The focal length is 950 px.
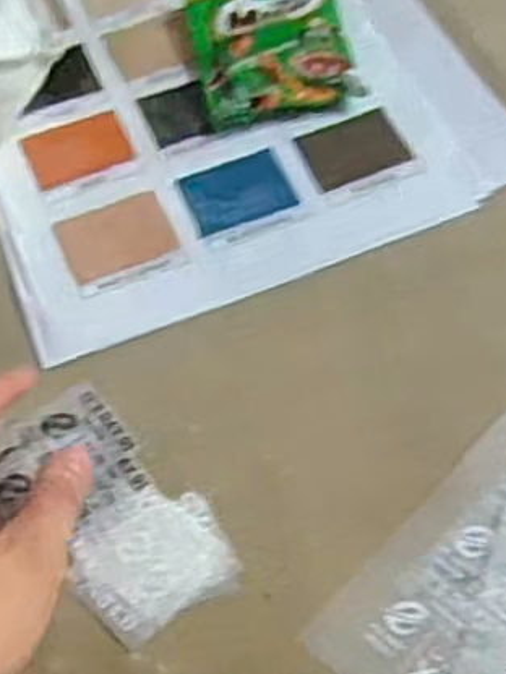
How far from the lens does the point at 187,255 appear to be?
459 mm

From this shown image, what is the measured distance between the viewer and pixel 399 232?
45.1cm

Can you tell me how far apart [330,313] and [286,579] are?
5.01 inches

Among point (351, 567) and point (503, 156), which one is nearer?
point (351, 567)

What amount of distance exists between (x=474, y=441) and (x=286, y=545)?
0.288 ft

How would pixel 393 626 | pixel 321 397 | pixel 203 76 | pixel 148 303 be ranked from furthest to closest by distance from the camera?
1. pixel 203 76
2. pixel 148 303
3. pixel 321 397
4. pixel 393 626

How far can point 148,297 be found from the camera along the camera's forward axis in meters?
0.448

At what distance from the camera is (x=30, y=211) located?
48.5 centimetres

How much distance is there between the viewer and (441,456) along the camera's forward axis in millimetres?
378

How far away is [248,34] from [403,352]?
212 mm

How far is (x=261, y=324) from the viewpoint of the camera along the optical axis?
0.431 m

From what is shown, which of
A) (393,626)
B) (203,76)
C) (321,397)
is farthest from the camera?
(203,76)

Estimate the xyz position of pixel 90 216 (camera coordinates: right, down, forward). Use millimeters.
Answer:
(-78, -58, 477)

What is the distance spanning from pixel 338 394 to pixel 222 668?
0.124 metres

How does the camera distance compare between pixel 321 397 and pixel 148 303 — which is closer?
pixel 321 397

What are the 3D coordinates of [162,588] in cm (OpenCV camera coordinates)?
(-3.4, 9.6, 36.0)

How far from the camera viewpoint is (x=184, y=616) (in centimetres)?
35.2

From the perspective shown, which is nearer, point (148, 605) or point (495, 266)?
point (148, 605)

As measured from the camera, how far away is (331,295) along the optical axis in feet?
1.420

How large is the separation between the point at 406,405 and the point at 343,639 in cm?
10.3

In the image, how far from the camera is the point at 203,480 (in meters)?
0.387

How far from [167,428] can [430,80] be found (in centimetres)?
23.5

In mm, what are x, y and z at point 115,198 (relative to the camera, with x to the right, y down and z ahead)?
(-66, -67, 484)
